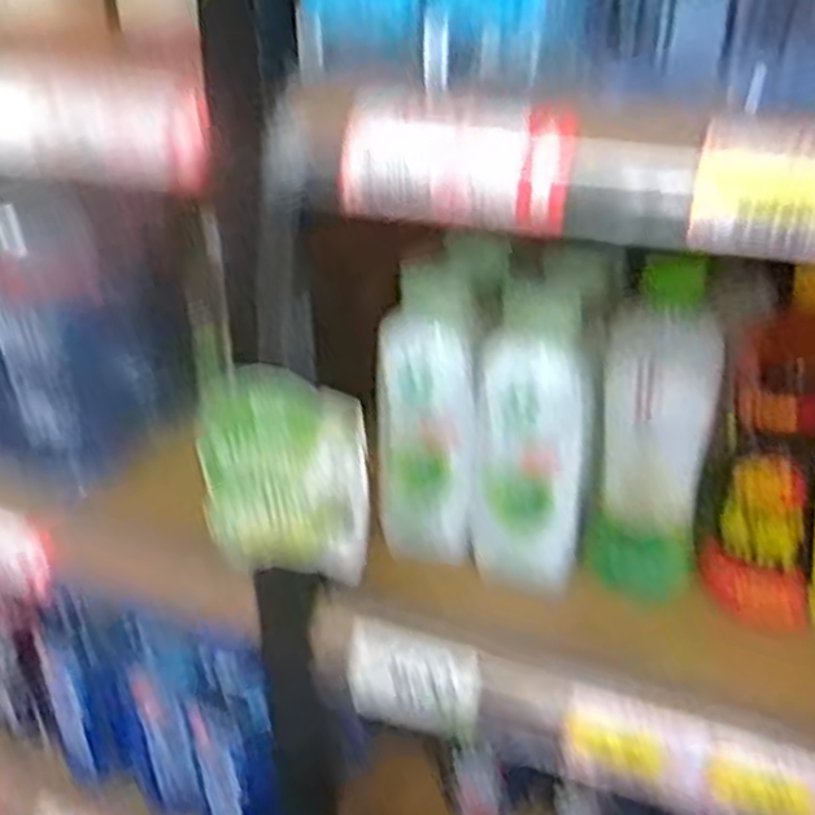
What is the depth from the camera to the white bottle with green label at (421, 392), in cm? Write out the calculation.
Opposite edges: (432, 258), (421, 559)
Physical size parallel to the image plane ≈ 17.1 cm
Size in the image = sqrt((432 - 421)^2 + (559 - 258)^2) = 301 px
Focal length ≈ 970 px
Depth = focal length * physical size / size in the image = 970 * 17.1 / 301 = 55.1 cm
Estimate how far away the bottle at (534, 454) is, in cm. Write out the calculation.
Opposite edges: (542, 279), (526, 587)
Physical size parallel to the image plane ≈ 16.4 cm
Size in the image = sqrt((542 - 526)^2 + (587 - 279)^2) = 308 px
Depth = focal length * physical size / size in the image = 970 * 16.4 / 308 = 51.6 cm
